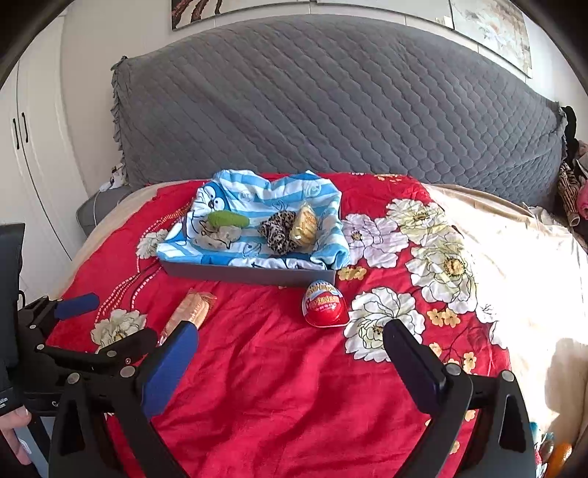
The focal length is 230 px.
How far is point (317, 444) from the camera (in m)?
0.162
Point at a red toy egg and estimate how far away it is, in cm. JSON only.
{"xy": [323, 302], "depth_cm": 25.6}
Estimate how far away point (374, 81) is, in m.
0.489
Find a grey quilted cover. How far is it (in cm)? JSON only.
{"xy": [321, 93], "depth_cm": 53.8}
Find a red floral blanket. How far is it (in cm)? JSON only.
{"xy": [274, 395], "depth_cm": 20.7}
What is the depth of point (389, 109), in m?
0.534
